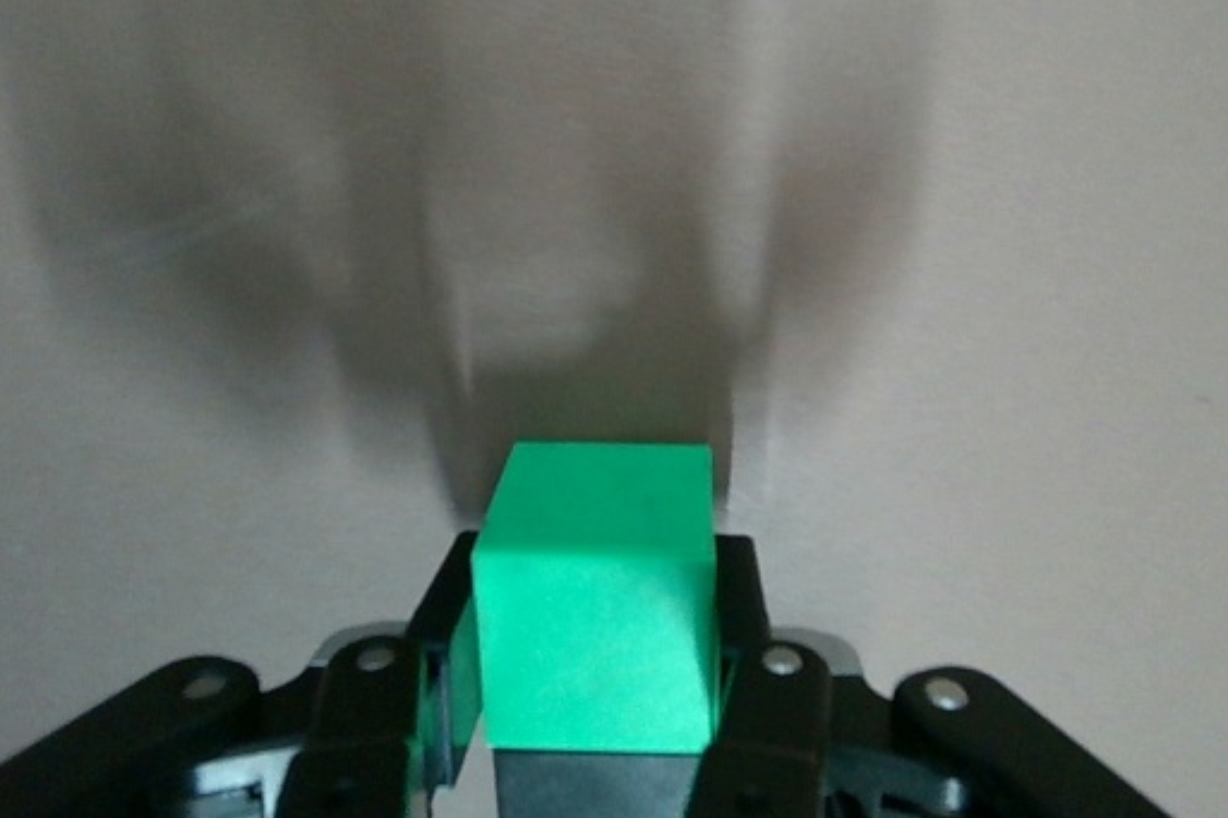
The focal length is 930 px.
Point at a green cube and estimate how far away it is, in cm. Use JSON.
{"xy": [593, 555], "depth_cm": 12.6}
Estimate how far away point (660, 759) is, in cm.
13.4
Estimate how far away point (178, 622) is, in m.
0.181
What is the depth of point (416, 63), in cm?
14.7
